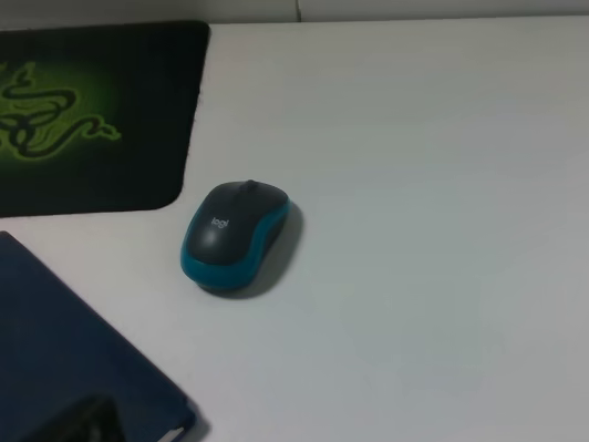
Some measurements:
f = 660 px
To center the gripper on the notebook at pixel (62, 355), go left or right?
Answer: The notebook at pixel (62, 355)? left.
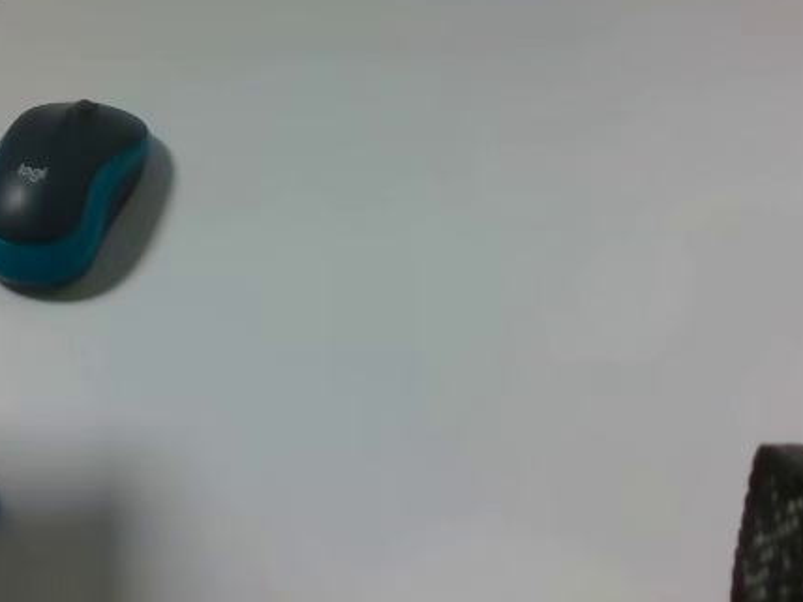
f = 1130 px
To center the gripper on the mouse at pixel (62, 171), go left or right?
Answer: The mouse at pixel (62, 171)? left.
